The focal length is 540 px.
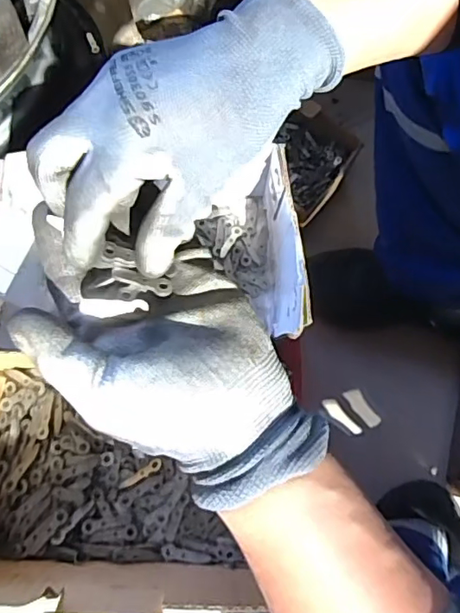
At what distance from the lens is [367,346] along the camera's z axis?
73.7 centimetres

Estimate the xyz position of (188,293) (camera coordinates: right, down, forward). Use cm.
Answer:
(-2.1, -1.1, 28.2)

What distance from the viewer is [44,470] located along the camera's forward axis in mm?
398

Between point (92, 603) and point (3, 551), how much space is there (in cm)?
8.8

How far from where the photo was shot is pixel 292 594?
9.58 inches

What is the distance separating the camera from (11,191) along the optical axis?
14.98 inches

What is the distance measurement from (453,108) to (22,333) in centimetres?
33.0

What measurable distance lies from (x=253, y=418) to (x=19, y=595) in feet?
0.568

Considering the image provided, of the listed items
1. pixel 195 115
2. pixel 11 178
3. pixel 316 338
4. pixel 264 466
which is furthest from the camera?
pixel 316 338

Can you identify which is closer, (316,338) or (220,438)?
(220,438)

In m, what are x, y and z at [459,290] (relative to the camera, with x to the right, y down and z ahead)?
(0.253, -0.025, 0.599)

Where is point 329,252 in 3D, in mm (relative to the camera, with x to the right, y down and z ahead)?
(134, -80, 720)

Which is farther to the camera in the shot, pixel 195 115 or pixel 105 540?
pixel 105 540

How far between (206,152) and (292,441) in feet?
0.439

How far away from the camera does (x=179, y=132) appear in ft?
0.733

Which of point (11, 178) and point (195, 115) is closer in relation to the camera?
point (195, 115)

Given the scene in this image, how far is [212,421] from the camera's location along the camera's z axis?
0.248m

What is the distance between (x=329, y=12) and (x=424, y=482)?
605 mm

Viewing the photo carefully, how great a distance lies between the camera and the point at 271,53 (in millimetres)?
229

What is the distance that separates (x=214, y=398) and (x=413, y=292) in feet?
1.443

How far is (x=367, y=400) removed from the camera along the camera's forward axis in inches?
28.73

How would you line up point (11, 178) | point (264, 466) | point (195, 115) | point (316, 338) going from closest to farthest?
point (195, 115), point (264, 466), point (11, 178), point (316, 338)

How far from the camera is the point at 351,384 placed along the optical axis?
73.1cm
